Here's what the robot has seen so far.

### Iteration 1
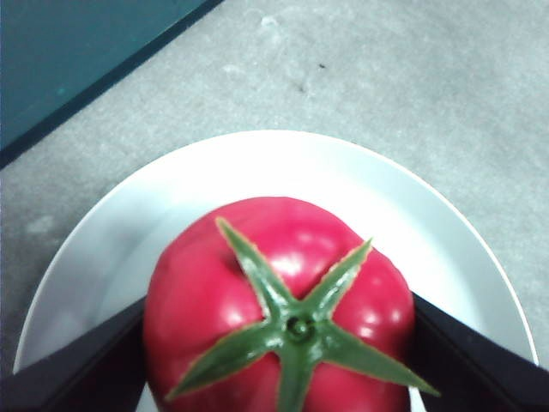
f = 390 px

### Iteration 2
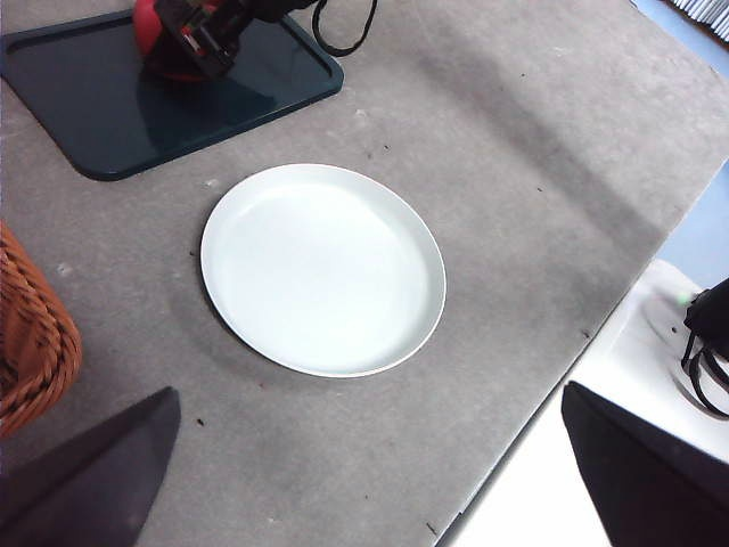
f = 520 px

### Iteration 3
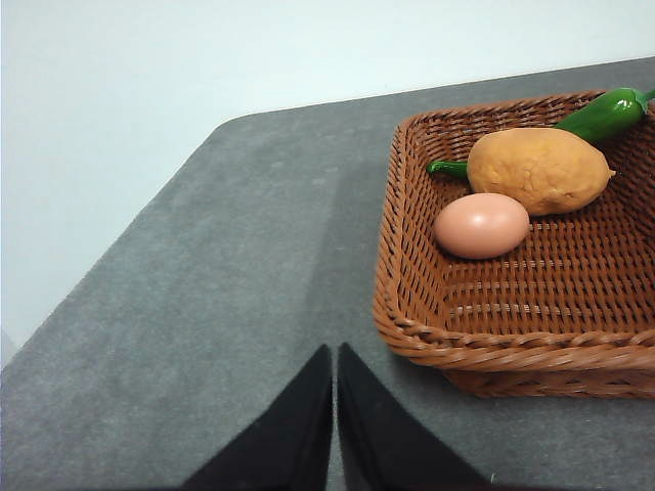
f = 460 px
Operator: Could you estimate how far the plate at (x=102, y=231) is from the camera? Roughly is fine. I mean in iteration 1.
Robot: 0.16 m
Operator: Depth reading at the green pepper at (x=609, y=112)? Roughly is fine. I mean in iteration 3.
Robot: 0.34 m
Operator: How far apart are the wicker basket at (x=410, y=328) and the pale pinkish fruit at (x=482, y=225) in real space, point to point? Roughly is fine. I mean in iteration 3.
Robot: 0.12 m
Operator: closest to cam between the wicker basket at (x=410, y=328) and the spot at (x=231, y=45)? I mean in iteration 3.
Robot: the wicker basket at (x=410, y=328)
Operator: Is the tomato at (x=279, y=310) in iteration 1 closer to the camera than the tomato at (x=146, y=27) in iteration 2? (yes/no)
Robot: yes
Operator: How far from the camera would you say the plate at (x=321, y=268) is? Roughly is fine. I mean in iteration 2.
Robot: 0.40 m
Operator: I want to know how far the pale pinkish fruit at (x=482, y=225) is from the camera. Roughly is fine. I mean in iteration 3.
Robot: 0.29 m
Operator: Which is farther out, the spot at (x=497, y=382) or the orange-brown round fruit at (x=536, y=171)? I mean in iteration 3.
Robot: the orange-brown round fruit at (x=536, y=171)
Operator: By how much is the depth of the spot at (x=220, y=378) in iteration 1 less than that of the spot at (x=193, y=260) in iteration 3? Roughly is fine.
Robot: 0.31 m
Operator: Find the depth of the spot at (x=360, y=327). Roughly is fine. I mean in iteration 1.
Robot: 0.10 m
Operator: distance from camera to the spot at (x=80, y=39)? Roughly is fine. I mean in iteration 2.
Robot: 0.45 m
